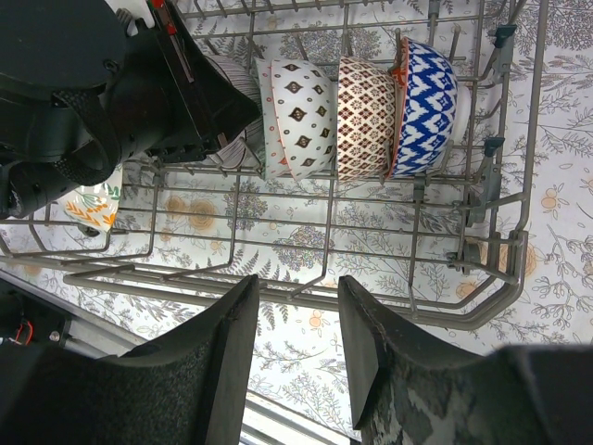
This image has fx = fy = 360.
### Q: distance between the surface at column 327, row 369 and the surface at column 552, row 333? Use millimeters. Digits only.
235

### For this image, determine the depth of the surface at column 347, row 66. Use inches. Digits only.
11.4

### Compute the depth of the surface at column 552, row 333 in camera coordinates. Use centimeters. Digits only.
35.7

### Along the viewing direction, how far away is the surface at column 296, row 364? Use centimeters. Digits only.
42.4

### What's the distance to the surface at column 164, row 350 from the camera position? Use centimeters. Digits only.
6.5

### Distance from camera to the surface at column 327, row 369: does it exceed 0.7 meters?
no

